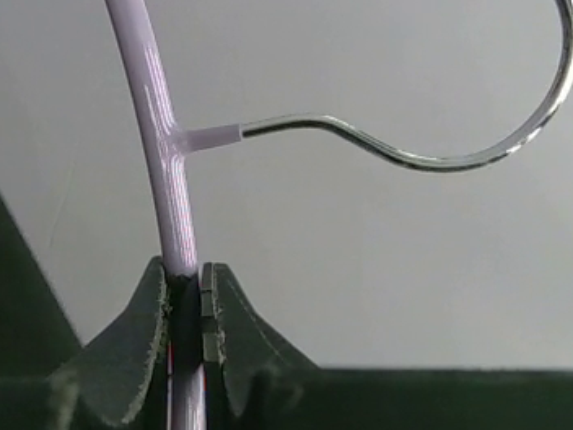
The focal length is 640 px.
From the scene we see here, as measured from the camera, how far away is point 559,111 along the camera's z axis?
56.7 centimetres

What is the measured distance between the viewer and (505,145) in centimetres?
57.1

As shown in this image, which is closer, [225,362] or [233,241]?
[225,362]

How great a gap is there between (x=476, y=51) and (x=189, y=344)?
49.4 centimetres

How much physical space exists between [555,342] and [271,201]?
281 mm

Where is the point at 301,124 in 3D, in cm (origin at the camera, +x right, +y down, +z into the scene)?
(1.2, -7.9, 56.6)

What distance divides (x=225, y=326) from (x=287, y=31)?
1.582ft

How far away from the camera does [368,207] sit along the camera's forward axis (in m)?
0.578

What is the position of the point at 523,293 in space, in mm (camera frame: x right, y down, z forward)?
(206, 69, 591)

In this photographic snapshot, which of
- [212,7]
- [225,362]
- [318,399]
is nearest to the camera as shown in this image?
[318,399]

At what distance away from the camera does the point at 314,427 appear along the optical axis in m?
0.034

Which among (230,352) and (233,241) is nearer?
(230,352)

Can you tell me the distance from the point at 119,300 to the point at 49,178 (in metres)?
0.132

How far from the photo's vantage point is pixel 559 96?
1.853 feet

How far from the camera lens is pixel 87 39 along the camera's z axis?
55.4 centimetres

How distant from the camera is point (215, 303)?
11.7 cm

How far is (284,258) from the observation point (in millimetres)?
586

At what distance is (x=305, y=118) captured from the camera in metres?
0.564

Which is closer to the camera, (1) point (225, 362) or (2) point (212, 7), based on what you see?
(1) point (225, 362)

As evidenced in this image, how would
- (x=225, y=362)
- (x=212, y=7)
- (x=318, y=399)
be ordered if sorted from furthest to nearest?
1. (x=212, y=7)
2. (x=225, y=362)
3. (x=318, y=399)

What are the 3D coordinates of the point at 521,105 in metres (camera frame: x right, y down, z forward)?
(0.197, -0.094, 0.565)

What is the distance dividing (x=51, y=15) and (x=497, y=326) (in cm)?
48.7

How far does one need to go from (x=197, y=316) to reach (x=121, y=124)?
469 millimetres
